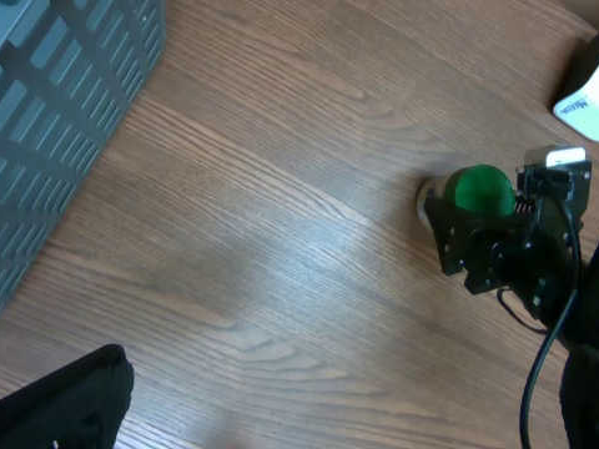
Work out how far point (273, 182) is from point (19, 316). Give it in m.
0.263 m.
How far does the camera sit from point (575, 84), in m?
0.456 m.
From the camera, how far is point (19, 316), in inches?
15.0 in.
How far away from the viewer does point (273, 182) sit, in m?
0.426 m.
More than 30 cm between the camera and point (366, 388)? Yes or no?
Yes.
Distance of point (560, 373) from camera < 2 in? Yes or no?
No.
